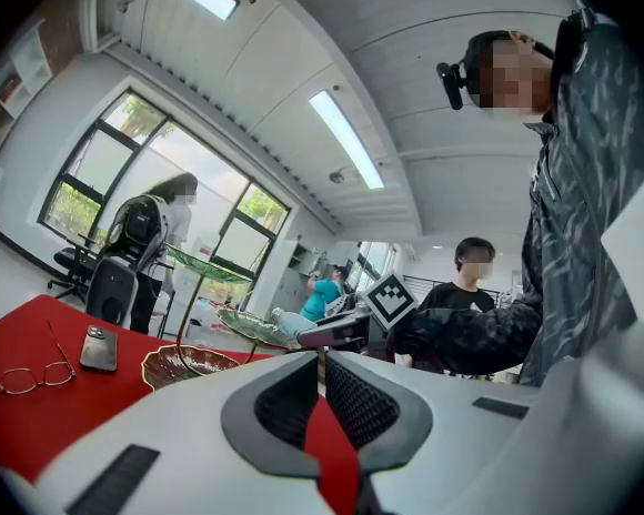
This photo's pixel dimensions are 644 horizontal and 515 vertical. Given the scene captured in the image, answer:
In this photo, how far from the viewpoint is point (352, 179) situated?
246.2cm

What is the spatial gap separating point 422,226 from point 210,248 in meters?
3.14

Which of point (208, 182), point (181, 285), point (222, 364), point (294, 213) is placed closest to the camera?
point (222, 364)

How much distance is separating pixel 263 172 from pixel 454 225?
10.718 ft

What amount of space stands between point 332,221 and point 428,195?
210.4cm

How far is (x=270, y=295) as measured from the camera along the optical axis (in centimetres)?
248.6

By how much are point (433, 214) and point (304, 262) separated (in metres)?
2.28

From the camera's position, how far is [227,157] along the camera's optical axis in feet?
7.72

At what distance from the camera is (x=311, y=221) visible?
3.43 metres

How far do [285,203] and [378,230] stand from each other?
1896 millimetres

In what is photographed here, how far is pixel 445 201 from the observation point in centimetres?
202.7

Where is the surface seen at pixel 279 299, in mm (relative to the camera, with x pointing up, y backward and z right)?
(-652, -2546, -674)

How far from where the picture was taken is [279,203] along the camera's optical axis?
3.19m

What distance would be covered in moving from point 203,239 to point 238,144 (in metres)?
1.54

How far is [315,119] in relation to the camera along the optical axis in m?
1.70

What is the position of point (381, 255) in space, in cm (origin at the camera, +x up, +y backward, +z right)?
(5.7, -471.5, 172.2)

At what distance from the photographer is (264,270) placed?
292.2 centimetres

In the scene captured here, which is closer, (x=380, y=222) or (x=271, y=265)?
(x=271, y=265)

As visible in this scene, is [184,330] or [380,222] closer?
[184,330]

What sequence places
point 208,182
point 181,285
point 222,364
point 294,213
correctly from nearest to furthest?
point 222,364 → point 181,285 → point 208,182 → point 294,213

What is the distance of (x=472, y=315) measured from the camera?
0.20 m

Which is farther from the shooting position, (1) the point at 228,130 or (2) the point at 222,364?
(1) the point at 228,130

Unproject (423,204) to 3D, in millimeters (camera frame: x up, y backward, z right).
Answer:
(824, -2292, 1545)
